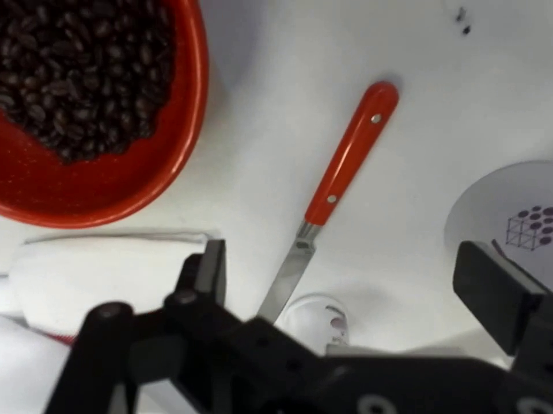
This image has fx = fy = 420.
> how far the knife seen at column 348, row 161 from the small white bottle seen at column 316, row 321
About 12.7cm
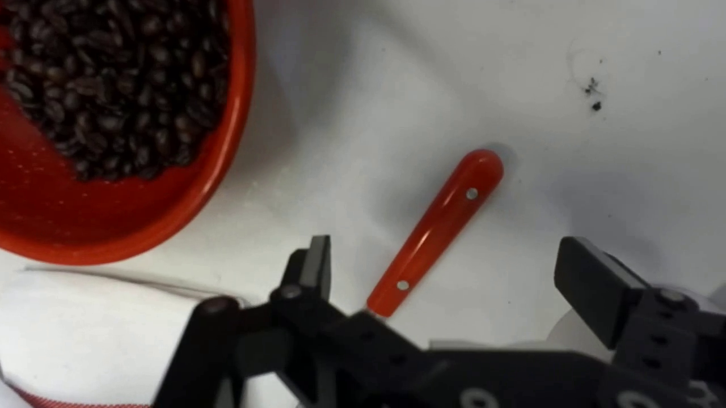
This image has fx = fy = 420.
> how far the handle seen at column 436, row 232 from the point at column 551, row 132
About 6.2cm
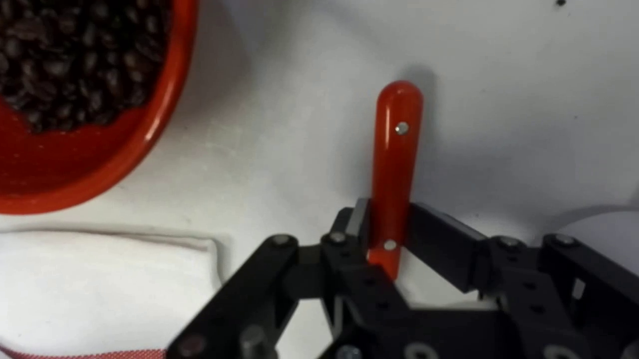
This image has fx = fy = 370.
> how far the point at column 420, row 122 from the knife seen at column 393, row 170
About 2.1cm
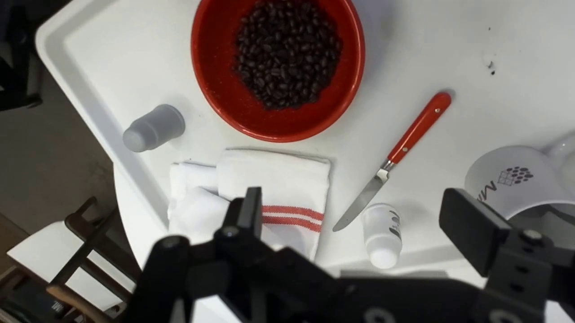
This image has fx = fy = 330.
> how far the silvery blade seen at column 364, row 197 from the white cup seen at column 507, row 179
About 15.1cm
